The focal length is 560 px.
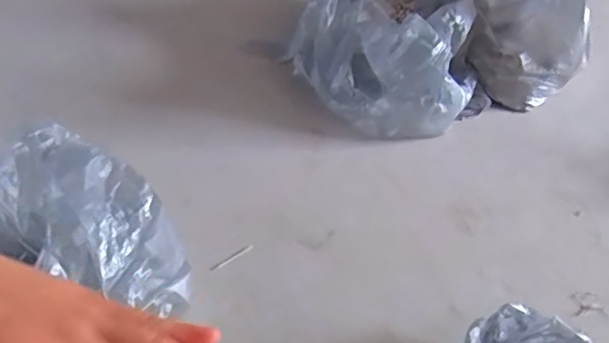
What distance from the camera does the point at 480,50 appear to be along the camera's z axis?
1.370 metres

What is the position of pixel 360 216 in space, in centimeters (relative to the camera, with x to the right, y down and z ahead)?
(11.0, 8.8, 108.8)

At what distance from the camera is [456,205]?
1.136m

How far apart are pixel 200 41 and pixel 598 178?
115.3 cm

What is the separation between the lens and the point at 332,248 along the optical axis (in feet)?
3.304

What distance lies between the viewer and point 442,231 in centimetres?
108.9

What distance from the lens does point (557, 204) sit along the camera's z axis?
1.158 metres

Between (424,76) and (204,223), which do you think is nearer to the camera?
(204,223)

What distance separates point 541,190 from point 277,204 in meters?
0.593

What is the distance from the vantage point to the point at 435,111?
1181 millimetres

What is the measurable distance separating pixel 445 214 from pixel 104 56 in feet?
3.466

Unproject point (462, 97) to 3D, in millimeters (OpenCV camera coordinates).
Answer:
(357, -168, 1239)

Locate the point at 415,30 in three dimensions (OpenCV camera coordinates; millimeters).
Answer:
(233, -296, 1154)

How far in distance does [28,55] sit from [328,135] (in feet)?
2.830

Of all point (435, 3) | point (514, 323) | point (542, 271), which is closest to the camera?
point (514, 323)

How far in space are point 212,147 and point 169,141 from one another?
0.103 meters

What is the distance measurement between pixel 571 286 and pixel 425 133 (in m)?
0.429

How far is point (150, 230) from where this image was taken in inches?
30.78

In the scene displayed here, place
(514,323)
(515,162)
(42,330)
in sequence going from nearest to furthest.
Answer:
(42,330) < (514,323) < (515,162)

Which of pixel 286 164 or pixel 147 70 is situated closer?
pixel 286 164

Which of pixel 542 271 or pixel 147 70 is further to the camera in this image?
pixel 147 70

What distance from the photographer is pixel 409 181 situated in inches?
46.21

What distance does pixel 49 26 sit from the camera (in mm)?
1643
